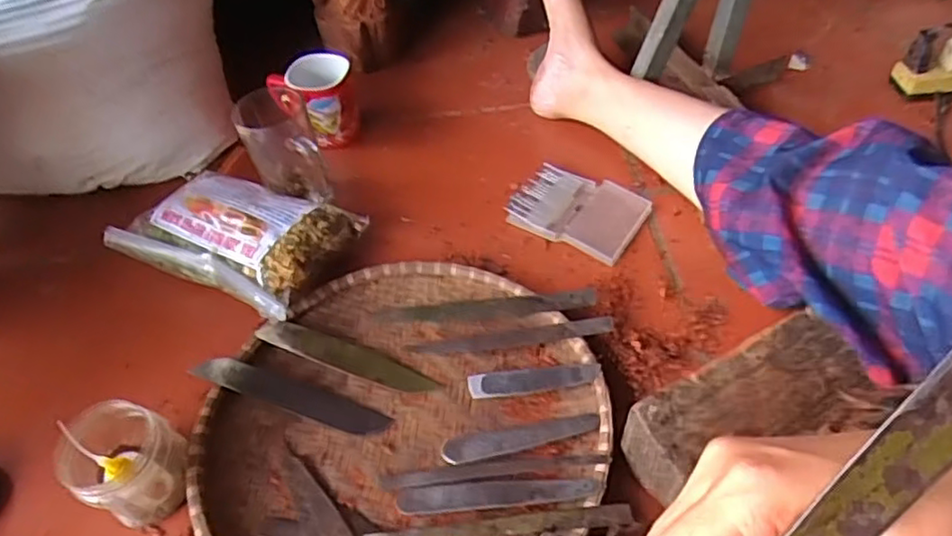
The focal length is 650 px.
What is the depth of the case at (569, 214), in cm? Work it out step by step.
Edges: (519, 187), (636, 235)
Real size ≈ 13.8 cm
Size in pixels = √((636 − 519)² + (235 − 187)²) = 126 px
Distance from the camera = focal length × real size / size in pixels = 650 × 13.8 / 126 = 71.2 cm
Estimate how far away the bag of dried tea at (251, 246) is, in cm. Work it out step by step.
Edges: (103, 241), (368, 219)
Real size ≈ 28.0 cm
Size in pixels = √((368 − 103)² + (241 − 219)²) = 266 px
Distance from the camera = focal length × real size / size in pixels = 650 × 28.0 / 266 = 68.4 cm
